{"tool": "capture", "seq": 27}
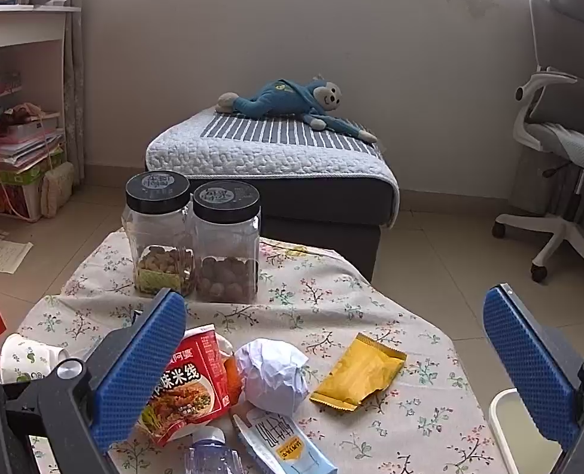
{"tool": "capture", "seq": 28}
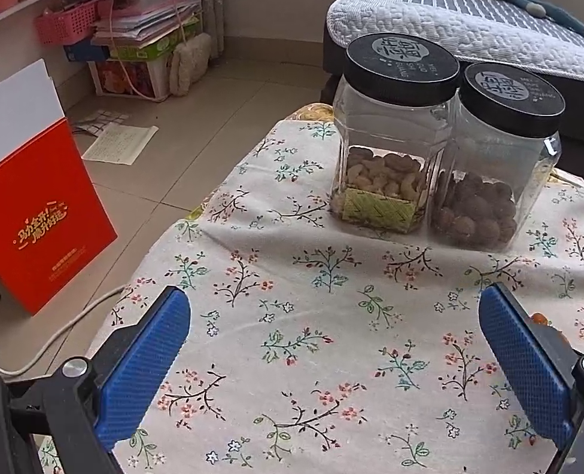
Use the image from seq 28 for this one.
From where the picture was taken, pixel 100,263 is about 65.9 cm away.
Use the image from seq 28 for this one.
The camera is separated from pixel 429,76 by 22.9 cm.
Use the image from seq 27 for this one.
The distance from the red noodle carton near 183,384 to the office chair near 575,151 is 115.0 cm.
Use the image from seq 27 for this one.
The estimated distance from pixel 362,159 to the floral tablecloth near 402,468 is 62.3 cm.
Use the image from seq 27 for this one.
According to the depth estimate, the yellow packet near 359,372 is 41.5 cm from the camera.
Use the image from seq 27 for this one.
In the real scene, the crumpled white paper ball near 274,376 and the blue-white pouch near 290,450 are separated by 7.7 cm, point to point.
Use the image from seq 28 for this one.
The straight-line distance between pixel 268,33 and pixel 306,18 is 15.3 cm.
